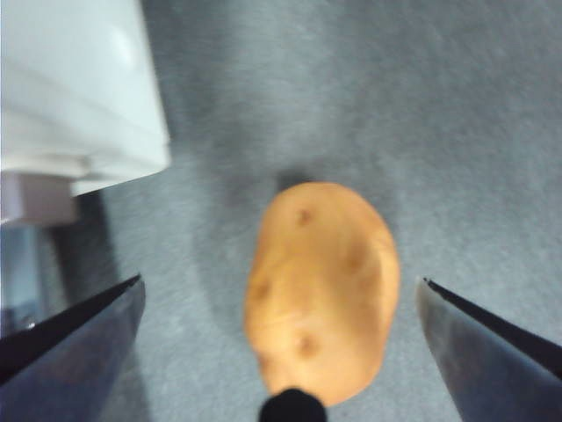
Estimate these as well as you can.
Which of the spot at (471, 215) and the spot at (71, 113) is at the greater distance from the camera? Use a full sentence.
Checking the spot at (471, 215) against the spot at (71, 113), the farther from the camera turns out to be the spot at (471, 215).

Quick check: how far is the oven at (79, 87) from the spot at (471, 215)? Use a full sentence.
From the oven at (79, 87) to the spot at (471, 215) it is 17 centimetres.

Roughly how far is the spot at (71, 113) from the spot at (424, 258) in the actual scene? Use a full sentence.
Measured in 3D, the distance from the spot at (71, 113) to the spot at (424, 258) is 16 centimetres.

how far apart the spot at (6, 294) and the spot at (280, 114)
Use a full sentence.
distance from the spot at (6, 294) to the spot at (280, 114) is roughly 15 centimetres

